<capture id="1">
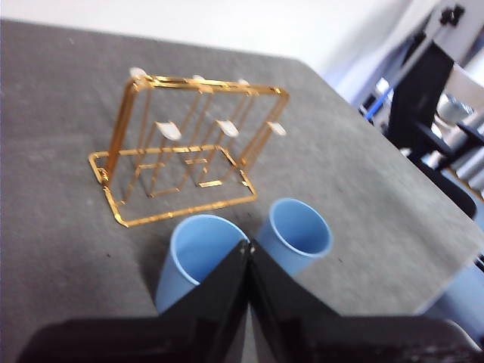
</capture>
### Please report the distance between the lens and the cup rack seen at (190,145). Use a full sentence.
The depth at the cup rack seen at (190,145) is 0.587 m.

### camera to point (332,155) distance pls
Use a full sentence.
The estimated depth of point (332,155) from the camera is 0.779 m.

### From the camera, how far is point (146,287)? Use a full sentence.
Along the camera's viewing axis, point (146,287) is 0.383 m out.

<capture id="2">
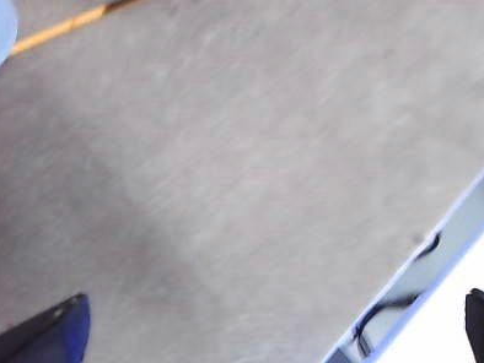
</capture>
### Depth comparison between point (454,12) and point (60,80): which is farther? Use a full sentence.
Between point (454,12) and point (60,80), the greater distance from the camera belongs to point (454,12).

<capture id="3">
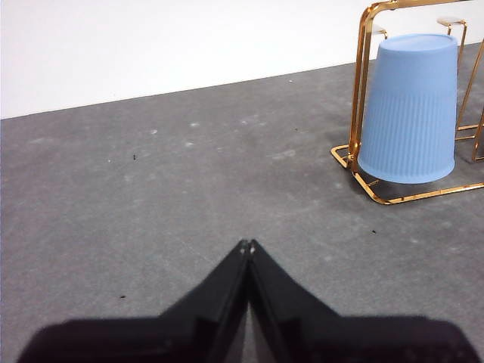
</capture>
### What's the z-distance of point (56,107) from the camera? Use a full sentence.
The depth at point (56,107) is 0.662 m.

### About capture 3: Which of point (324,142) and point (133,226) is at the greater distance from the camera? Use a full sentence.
Between point (133,226) and point (324,142), the one that lies farther from the camera is point (324,142).

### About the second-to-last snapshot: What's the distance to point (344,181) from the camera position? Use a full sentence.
The depth at point (344,181) is 0.410 m.

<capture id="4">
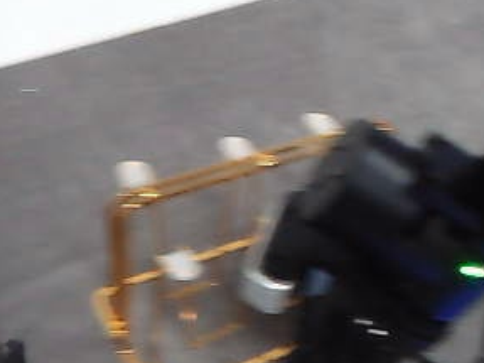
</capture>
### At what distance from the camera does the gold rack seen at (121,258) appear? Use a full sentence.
The gold rack seen at (121,258) is at a depth of 0.556 m.

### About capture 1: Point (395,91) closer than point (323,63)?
No

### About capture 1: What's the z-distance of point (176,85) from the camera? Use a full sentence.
Measured from the camera, point (176,85) is 0.363 m away.

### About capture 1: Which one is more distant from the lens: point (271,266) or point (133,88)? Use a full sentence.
Comparing point (271,266) with point (133,88), the object at greater depth is point (133,88).

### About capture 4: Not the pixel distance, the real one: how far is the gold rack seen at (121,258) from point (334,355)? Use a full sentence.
distance from the gold rack seen at (121,258) to point (334,355) is roughly 0.193 m

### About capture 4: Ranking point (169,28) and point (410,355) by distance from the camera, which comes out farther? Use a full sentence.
Looking at point (169,28) and point (410,355), the one further back is point (169,28).

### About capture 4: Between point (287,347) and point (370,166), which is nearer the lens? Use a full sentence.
Between point (370,166) and point (287,347), the one that comes first in depth is point (370,166).

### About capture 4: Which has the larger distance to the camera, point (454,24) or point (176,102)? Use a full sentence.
Out of point (454,24) and point (176,102), the one further from the camera is point (454,24).

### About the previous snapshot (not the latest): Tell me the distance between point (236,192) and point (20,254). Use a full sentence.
Point (236,192) and point (20,254) are 0.214 m apart.

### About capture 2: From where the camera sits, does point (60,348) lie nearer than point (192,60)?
Yes

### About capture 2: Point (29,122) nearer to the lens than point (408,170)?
Yes

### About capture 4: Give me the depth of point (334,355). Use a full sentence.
From where the picture was taken, point (334,355) is about 0.429 m away.

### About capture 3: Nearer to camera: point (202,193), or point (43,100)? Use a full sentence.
Checking point (202,193) against point (43,100), the one with less depth is point (202,193).

